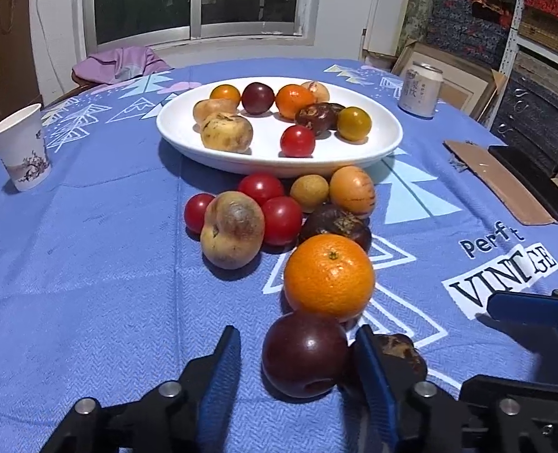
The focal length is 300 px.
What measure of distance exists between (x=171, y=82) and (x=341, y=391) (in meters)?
0.57

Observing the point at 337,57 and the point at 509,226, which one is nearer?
the point at 509,226

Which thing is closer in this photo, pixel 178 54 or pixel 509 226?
pixel 509 226

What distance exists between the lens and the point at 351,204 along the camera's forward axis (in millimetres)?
199

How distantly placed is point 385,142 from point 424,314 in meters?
0.19

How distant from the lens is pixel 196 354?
134 mm

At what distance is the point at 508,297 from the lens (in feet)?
0.42

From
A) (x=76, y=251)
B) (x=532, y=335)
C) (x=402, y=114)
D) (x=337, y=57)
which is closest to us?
(x=532, y=335)

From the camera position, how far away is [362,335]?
105 mm

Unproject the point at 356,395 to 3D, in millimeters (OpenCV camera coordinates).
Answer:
(34, 73, 110)

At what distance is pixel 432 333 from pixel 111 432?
16.3cm

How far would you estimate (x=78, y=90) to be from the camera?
2.846 feet

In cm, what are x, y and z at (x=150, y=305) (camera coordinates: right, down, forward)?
(-7.5, 4.4, 15.5)

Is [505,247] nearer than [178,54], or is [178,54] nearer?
[505,247]

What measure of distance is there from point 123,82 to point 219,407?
0.64 meters

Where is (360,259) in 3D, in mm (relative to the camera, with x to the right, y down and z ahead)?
(40, 16, 140)

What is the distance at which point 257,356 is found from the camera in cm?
13.6

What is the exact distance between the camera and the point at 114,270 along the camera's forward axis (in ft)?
0.56

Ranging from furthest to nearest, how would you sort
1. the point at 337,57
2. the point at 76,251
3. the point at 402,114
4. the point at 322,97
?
the point at 337,57 > the point at 402,114 > the point at 322,97 > the point at 76,251

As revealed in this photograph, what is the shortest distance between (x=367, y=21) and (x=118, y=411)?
5.821ft

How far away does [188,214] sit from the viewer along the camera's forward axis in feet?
0.62

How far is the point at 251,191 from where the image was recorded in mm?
201

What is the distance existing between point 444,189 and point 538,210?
153mm
